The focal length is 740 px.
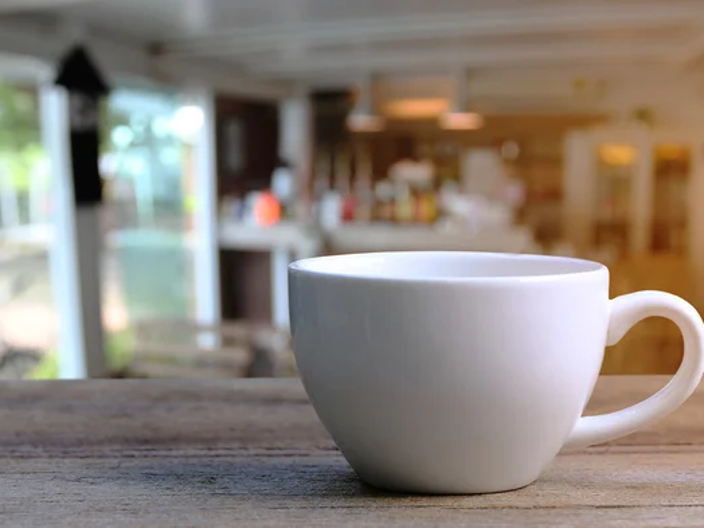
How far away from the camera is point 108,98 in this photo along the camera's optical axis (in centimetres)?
345

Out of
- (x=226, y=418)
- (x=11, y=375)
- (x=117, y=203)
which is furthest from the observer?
(x=117, y=203)

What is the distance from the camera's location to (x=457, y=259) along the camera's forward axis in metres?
0.40

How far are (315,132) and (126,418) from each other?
16.0 feet

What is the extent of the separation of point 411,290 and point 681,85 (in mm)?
4852

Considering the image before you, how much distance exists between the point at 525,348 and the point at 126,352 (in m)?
3.59

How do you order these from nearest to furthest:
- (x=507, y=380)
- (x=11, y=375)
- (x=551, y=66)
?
1. (x=507, y=380)
2. (x=11, y=375)
3. (x=551, y=66)

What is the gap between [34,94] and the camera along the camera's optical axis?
3.02 metres

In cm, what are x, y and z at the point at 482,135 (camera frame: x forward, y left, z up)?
(561, -100, 98)

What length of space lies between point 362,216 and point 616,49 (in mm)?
1588

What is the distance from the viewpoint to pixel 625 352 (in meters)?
3.43

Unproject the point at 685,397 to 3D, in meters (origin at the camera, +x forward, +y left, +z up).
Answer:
(0.31, -0.14, -0.06)

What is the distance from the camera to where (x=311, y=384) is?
32cm

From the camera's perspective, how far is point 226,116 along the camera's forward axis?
453 cm

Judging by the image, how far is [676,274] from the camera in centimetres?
415

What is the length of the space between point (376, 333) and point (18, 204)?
295cm

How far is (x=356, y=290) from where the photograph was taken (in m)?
0.29

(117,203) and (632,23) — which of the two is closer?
(632,23)

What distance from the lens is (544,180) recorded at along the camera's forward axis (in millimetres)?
5564

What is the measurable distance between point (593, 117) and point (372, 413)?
16.7ft

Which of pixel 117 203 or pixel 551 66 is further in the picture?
pixel 551 66

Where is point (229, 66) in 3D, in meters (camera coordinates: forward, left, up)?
(4.32, 0.72, 1.15)

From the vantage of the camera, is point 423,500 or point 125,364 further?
point 125,364
